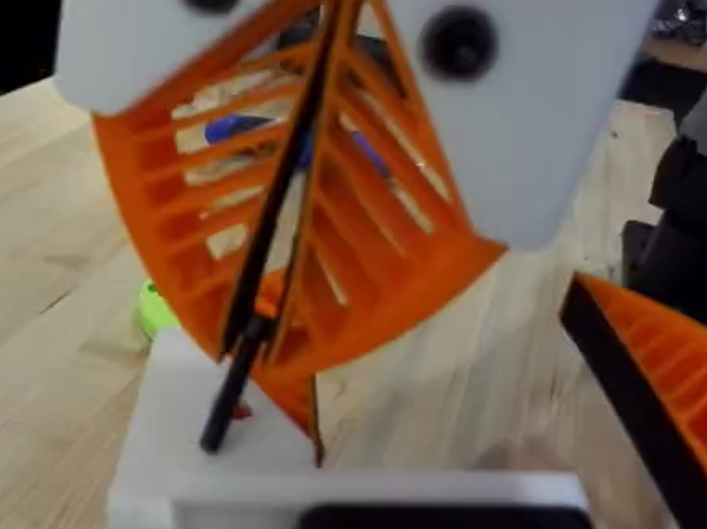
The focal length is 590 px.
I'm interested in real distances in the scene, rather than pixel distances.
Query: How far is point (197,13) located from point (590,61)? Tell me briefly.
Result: ~68 millimeters
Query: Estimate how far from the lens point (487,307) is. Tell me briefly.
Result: The camera is 456 millimeters from point (487,307).
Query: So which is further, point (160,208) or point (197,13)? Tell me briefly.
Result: That's point (160,208).
